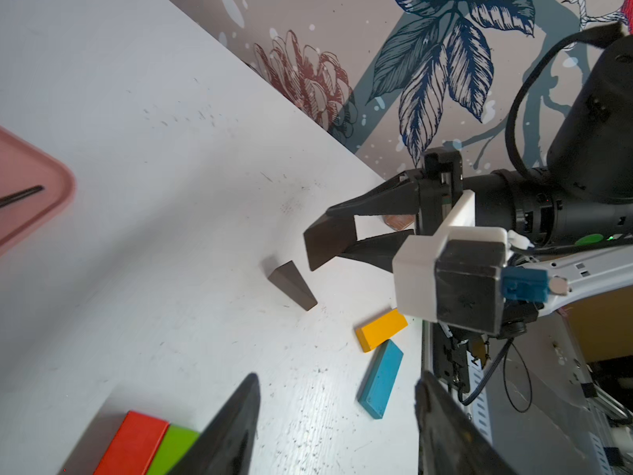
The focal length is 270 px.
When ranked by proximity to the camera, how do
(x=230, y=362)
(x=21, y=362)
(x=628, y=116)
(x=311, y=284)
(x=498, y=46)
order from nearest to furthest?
(x=628, y=116), (x=21, y=362), (x=230, y=362), (x=311, y=284), (x=498, y=46)

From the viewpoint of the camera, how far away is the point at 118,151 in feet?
1.07

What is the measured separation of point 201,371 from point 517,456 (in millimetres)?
492

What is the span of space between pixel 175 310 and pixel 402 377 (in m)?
0.30

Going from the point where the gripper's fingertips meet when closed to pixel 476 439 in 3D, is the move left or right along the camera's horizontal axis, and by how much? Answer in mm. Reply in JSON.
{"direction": "right", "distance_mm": 31}

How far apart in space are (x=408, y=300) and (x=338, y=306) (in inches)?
10.11

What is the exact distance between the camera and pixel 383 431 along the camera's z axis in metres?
0.32

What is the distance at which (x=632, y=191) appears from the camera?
0.440 ft

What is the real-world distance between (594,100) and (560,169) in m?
0.04

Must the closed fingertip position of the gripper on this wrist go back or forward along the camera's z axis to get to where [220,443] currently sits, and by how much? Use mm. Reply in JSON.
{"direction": "back", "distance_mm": 28}

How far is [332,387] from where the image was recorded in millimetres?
318

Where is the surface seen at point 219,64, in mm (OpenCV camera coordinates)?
(-174, -295, 497)

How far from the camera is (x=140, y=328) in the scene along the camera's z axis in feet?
0.84

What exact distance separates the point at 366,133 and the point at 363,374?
485mm

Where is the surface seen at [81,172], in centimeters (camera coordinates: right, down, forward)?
(-24.1, -6.3, 29.6)

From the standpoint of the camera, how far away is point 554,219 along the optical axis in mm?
166

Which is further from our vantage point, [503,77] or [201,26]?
[201,26]

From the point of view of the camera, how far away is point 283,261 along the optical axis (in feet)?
1.21

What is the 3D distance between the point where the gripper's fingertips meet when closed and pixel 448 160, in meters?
0.14

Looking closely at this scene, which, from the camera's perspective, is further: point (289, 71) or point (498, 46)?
point (289, 71)

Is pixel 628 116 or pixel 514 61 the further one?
pixel 514 61

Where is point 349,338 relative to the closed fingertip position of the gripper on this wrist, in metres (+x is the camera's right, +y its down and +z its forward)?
(0.038, 0.078, 0.265)

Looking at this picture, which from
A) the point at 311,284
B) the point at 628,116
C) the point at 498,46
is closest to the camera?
the point at 628,116

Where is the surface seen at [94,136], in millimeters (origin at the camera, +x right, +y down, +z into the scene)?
(-248, -107, 320)

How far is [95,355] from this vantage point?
0.768 ft

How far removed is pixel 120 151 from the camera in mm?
327

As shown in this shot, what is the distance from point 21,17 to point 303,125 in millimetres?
384
